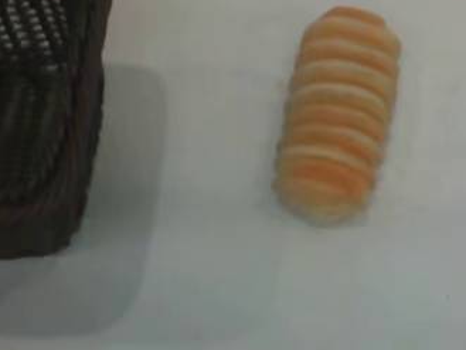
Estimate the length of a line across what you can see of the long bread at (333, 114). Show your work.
True span ≈ 6.4 cm
Edge pixels: (284, 103), (389, 127)
Span in pixels = sqrt((389 - 284)^2 + (127 - 103)^2) = 108 px
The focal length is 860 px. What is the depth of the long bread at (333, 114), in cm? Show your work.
Distance = focal length * true span / span in pixels = 860 * 6.4 / 108 = 51.0 cm
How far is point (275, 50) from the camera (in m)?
0.571
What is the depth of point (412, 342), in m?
0.466
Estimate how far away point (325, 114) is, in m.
0.495
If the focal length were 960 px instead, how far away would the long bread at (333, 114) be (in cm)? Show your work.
Distance = focal length * true span / span in pixels = 960 * 6.4 / 108 = 56.9 cm
